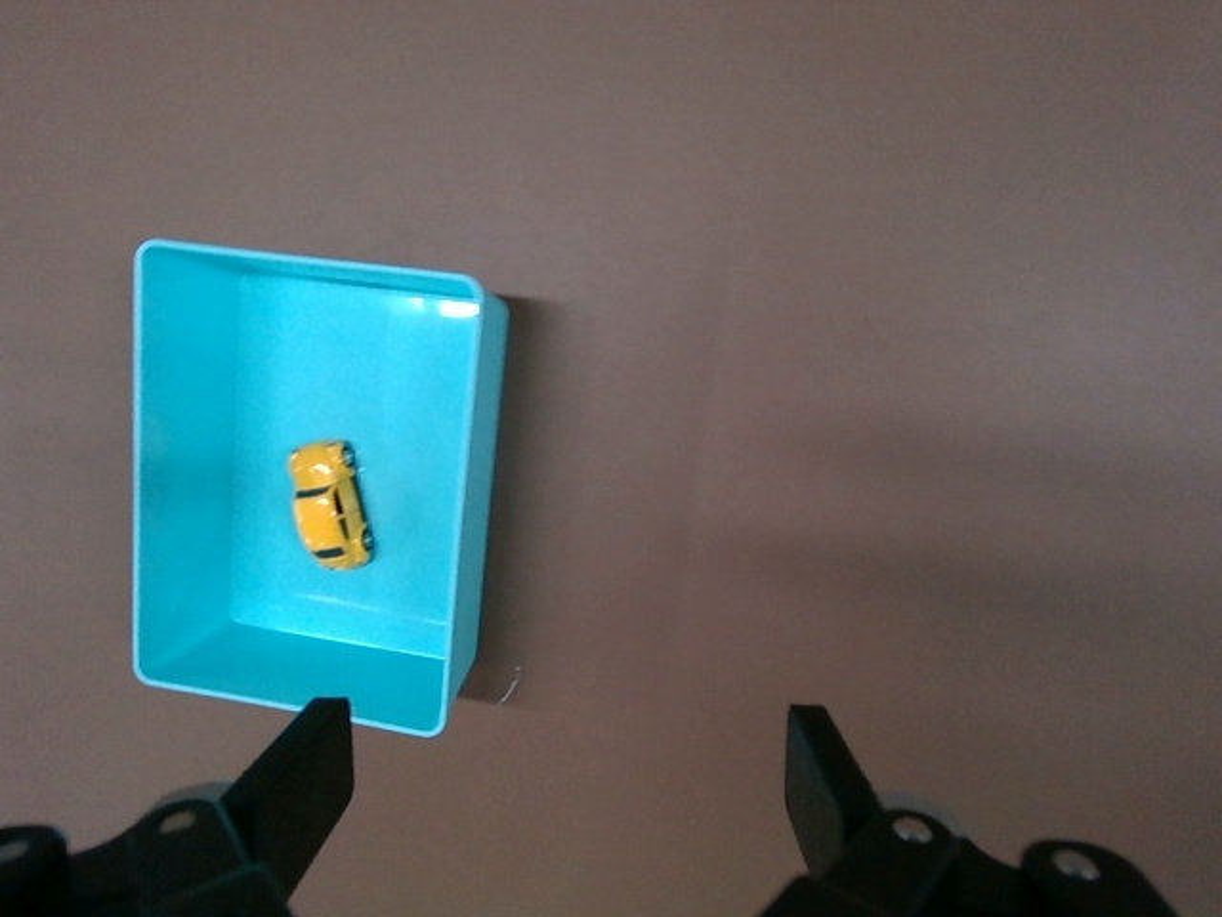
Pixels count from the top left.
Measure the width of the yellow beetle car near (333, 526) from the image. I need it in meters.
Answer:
0.050 meters
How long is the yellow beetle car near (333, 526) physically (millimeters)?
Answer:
102 millimeters
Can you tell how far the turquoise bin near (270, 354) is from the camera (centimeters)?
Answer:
59.6 centimeters
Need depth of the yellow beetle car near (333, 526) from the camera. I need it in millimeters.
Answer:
577 millimeters
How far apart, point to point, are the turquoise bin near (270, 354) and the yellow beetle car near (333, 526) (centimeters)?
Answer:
15.1 centimeters
